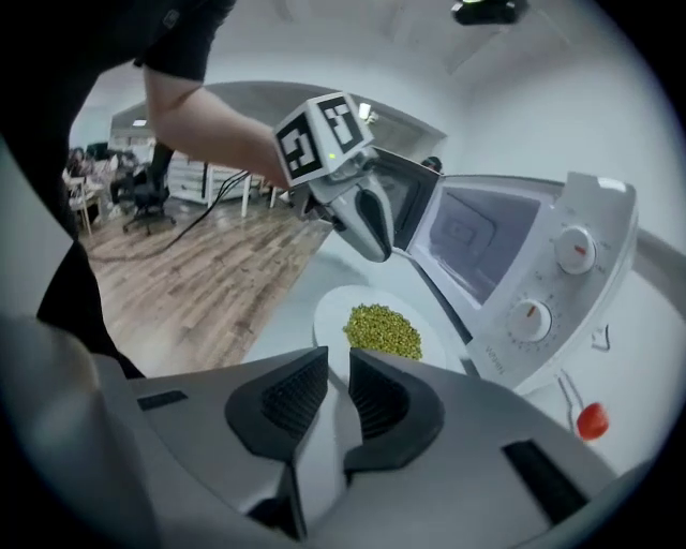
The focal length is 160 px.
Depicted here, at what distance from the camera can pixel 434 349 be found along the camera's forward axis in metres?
0.17

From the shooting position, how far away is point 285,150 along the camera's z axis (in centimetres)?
13.6

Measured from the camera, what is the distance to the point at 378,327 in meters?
0.17

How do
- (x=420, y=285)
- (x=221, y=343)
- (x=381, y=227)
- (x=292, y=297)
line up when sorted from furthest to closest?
(x=221, y=343) > (x=420, y=285) > (x=381, y=227) > (x=292, y=297)

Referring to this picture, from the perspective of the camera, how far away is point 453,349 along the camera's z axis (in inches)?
7.39

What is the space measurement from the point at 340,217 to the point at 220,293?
49.61 inches

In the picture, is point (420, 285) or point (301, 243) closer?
point (420, 285)

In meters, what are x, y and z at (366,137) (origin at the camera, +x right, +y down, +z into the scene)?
(0.028, -0.143, 0.144)

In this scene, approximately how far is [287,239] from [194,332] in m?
1.75

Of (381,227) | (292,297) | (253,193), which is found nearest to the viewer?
(292,297)

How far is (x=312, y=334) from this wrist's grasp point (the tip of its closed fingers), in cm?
4.9

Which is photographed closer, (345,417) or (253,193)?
(345,417)

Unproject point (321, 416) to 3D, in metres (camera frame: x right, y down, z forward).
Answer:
(-0.013, 0.102, 0.090)

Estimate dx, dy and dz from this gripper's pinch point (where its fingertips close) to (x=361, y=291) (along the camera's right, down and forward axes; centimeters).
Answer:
(3.7, -2.5, 11.2)

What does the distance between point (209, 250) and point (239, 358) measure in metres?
1.27

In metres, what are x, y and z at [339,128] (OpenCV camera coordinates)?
(-0.001, -0.128, 0.118)

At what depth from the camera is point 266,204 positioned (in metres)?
3.67

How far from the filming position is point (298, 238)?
2.42 metres

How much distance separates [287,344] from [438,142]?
3.19 meters

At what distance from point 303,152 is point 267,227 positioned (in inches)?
103.15

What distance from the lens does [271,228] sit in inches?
96.23

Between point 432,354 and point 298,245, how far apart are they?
2227 mm

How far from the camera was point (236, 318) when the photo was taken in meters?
0.92

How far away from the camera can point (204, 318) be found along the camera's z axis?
2.673 feet

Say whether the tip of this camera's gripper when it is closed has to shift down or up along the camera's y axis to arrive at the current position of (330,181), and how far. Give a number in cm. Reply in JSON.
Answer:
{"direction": "up", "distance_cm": 14.4}

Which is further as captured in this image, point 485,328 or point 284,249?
point 284,249

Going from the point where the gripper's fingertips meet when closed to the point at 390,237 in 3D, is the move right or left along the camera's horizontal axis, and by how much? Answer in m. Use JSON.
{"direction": "right", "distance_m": 0.076}
